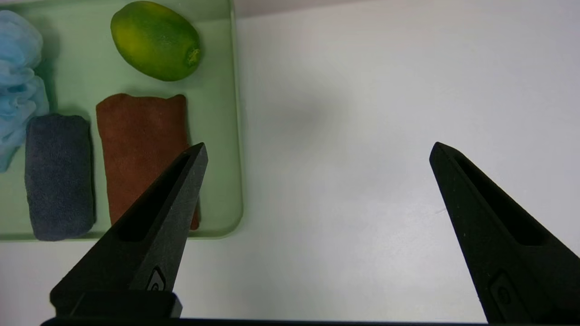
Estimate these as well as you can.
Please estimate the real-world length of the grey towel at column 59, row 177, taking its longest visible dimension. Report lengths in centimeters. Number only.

12.8

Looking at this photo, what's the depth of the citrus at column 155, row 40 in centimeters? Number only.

25.1

